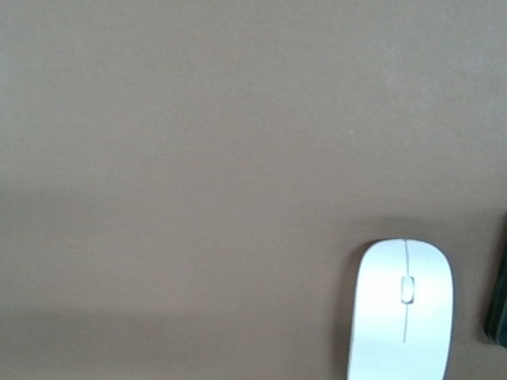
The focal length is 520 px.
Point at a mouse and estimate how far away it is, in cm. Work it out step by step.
Position in the image: (402, 290)
Edge pixels: (351, 324), (450, 332)
Apparent size = sqrt((450 - 351)^2 + (332 - 324)^2) = 99 px
Actual size: about 5.8 cm
Depth = focal length * actual size / apparent size = 520 * 5.8 / 99 = 30.5 cm
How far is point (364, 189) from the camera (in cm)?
30.2
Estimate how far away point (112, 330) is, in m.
0.310
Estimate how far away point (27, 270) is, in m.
0.301
